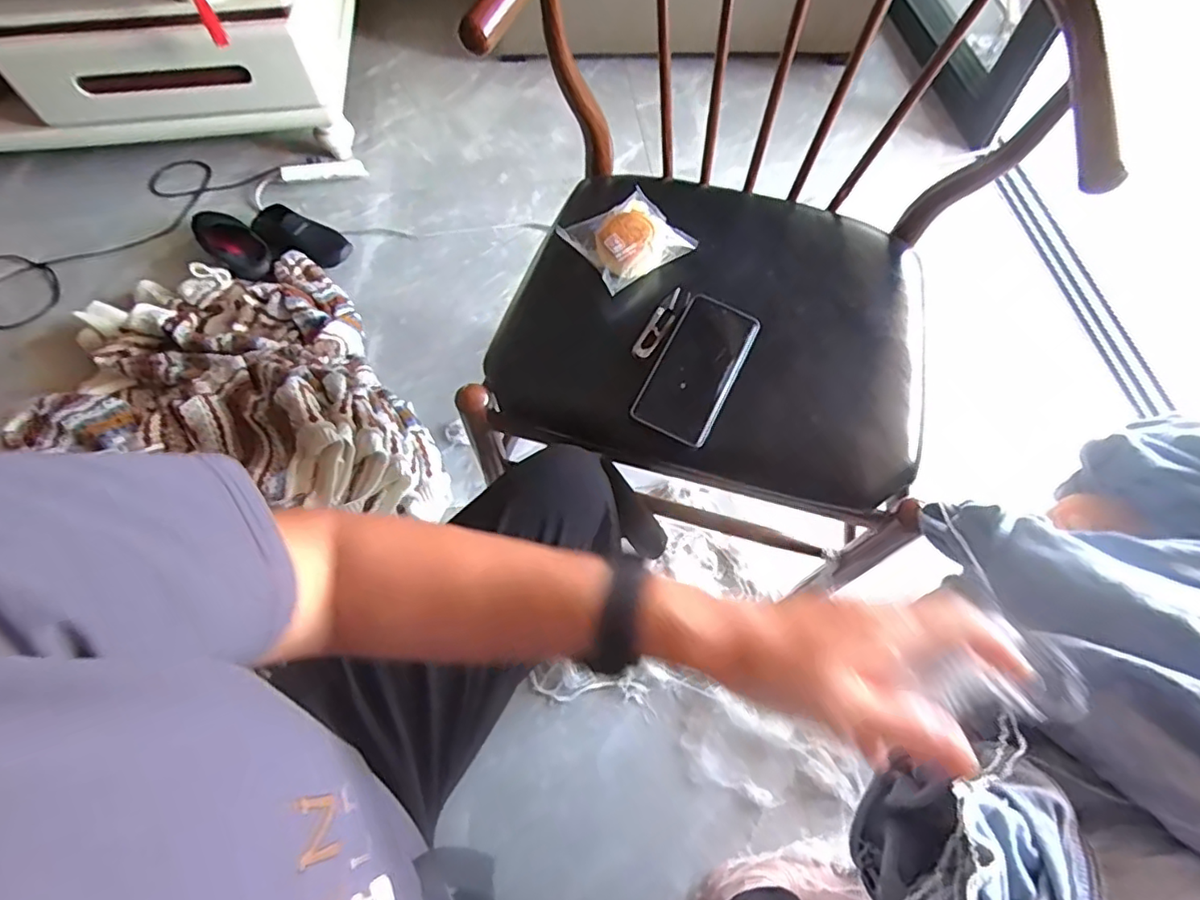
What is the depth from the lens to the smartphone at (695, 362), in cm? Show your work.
Edges: (726, 305), (662, 434)
Physical size across the line of sight ≈ 14.6 cm
Size in pixels = √((726 − 662)² + (434 − 305)²) = 144 px
Focal length ≈ 610 px
Distance from the camera = focal length × physical size / size in pixels = 610 × 14.6 / 144 = 61.8 cm
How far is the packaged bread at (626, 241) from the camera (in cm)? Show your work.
Edges: (608, 291), (697, 241)
Physical size across the line of sight ≈ 11.2 cm
Size in pixels = √((697 − 608)² + (291 − 241)²) = 102 px
Distance from the camera = focal length × physical size / size in pixels = 610 × 11.2 / 102 = 67.0 cm
